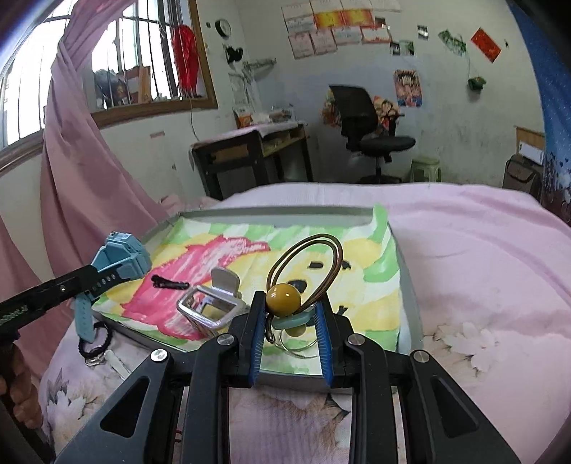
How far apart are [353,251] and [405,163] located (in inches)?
78.99

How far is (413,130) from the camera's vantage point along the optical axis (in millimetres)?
1647

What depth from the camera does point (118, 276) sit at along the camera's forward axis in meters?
0.15

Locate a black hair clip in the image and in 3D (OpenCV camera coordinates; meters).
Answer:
[169,284], at (-0.143, 0.063, 0.240)

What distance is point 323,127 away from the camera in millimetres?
1914

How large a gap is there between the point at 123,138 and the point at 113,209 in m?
0.36

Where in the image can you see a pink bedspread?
(483, 286)

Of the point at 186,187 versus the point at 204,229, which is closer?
the point at 204,229

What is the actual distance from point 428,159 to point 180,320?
7.182 ft

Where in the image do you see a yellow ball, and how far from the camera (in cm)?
(283,296), 10.7 cm

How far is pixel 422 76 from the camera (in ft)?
4.43

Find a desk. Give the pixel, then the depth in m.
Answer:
(249, 157), 1.030 m

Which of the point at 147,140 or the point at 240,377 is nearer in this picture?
the point at 240,377

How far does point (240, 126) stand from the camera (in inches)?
59.91

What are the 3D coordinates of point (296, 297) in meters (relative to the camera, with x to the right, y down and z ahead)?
(0.005, 0.033, 0.108)

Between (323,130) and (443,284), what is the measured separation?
2.02 m

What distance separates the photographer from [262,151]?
1021mm

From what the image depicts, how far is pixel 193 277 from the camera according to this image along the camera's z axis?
0.25m

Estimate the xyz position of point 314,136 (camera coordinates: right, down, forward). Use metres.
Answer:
(0.279, -0.923, 1.980)

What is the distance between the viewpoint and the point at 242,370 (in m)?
0.06

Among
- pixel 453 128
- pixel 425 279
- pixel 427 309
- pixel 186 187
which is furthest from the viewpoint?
pixel 453 128
